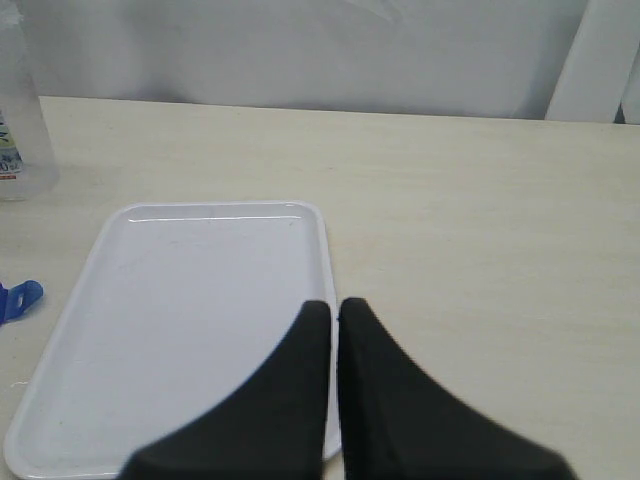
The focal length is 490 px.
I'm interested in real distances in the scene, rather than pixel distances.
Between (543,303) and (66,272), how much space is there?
377mm

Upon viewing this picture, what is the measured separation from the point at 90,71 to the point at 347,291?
524mm

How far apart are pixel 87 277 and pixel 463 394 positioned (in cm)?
28.4

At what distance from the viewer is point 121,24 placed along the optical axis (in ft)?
2.135

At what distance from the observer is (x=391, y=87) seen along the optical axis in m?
0.677

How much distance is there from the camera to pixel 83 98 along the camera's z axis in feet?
2.224

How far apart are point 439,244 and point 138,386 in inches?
10.62

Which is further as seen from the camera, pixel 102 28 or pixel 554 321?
pixel 102 28

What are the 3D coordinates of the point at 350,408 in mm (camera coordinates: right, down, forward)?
(6, 35, 91)

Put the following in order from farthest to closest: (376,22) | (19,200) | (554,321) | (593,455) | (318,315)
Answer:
(376,22) > (19,200) > (554,321) > (593,455) > (318,315)

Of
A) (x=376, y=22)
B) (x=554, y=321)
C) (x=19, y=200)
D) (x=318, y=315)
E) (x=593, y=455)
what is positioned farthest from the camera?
(x=376, y=22)

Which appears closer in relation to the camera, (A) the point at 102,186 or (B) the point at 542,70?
(A) the point at 102,186

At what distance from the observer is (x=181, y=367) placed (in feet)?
1.077

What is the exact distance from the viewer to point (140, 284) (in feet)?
1.277

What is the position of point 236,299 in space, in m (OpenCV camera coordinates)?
(-0.063, 0.062, 0.380)

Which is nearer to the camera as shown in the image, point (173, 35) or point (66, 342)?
point (66, 342)

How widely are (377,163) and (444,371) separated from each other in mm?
284

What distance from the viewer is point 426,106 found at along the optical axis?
690 mm

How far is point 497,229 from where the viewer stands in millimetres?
465

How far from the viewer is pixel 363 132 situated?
62.5 centimetres

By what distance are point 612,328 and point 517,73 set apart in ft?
1.307

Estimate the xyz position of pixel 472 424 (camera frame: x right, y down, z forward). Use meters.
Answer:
(0.020, 0.027, 0.064)

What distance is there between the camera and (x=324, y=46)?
25.62 inches
